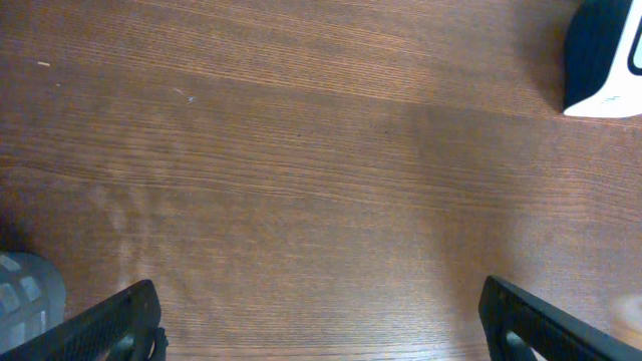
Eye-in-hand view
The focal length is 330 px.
estimated depth of the spot at (592, 218) = 0.351 m
range delta the spot at (524, 49) minus the spot at (30, 188) = 0.063 m
d(the spot at (592, 218), the spot at (524, 49)) = 0.197 m
